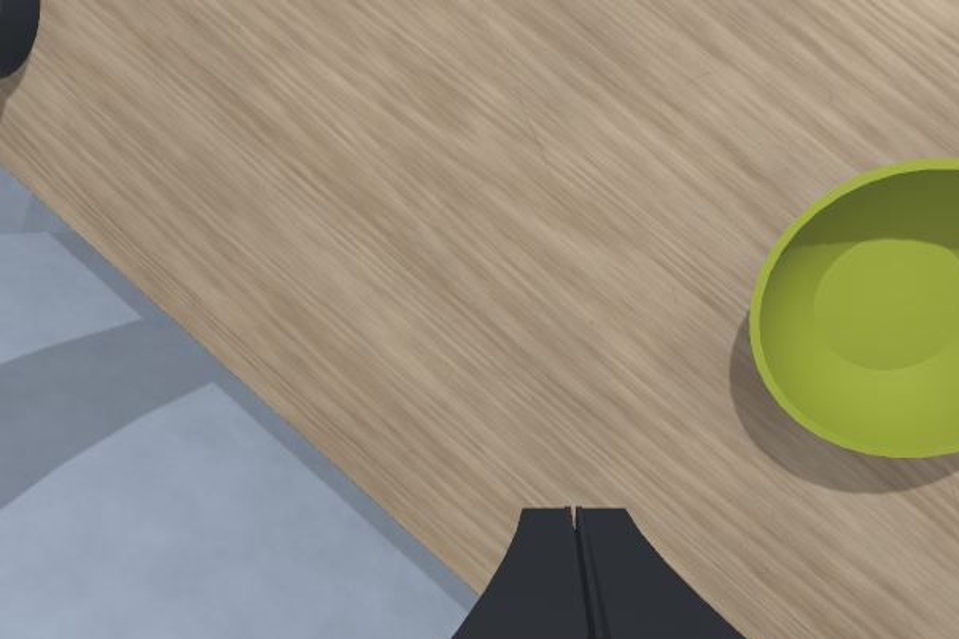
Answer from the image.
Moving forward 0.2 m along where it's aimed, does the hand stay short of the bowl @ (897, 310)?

No.

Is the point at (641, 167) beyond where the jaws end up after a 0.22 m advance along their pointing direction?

No.

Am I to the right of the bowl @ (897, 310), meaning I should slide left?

No.

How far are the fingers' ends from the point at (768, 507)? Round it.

0.18 m.

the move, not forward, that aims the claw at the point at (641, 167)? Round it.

0.04 m to the right / 0.03 m up.

